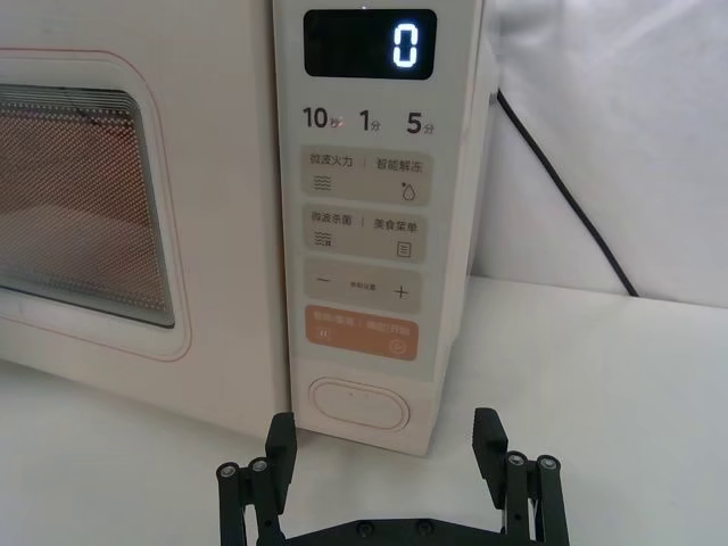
Depth estimate for the orange key at column 360, row 331, please. Report lengths in centimetres. A rough figure will do. Digits only.
=> 23
Work out how far the surface at column 548, row 212 is from the camera's viewpoint. Report lengths in centimetres. A rough figure will do. Digits only.
=> 46
Please identify which of the surface at column 324, row 174 and the surface at column 446, row 352 is nearest the camera.
=> surface at column 324, row 174
What's the distance to the surface at column 563, row 402 from the camera position in centimetres? A rough figure will do. Digits only.
=> 32
Please determine whether the surface at column 21, row 212 is closer to the camera than the surface at column 596, row 106.
=> yes
what is distance between the orange key at column 360, row 331 and the surface at column 578, row 80
Report lengths in centimetres. A rough figure will do. Digits only.
=> 33
Depth of the surface at column 578, row 80 from the viewer in centimetres? A rough figure will do. Digits only.
=> 40
